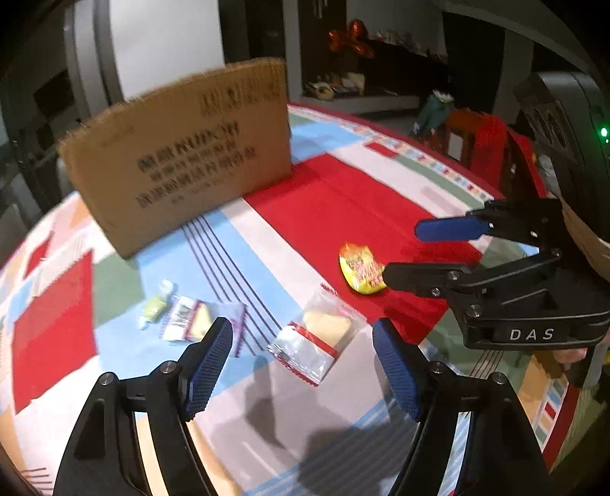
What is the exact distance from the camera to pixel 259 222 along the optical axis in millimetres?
239

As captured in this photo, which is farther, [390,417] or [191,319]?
[191,319]

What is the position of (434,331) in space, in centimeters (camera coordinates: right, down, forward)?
(10.2, 5.5, 15.5)

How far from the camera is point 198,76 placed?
0.140 m

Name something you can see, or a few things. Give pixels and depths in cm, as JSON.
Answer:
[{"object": "small green sweet", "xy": [154, 305], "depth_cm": 16.8}]

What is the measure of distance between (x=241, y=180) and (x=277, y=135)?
64 mm

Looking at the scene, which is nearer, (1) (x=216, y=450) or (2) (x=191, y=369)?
(2) (x=191, y=369)

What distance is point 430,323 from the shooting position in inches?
6.29

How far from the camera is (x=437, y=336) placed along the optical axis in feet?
0.500

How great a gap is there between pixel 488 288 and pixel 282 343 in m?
0.130

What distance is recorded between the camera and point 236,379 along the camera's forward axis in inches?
5.51

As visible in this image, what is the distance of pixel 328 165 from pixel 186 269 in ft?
0.758

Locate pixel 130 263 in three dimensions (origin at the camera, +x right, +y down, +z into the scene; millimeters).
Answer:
(-191, 4, 209)

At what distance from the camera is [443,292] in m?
0.100

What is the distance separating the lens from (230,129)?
0.196m

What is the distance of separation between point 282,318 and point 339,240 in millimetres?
92

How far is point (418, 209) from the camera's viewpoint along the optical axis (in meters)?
0.248

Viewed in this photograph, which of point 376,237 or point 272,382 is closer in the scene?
point 272,382
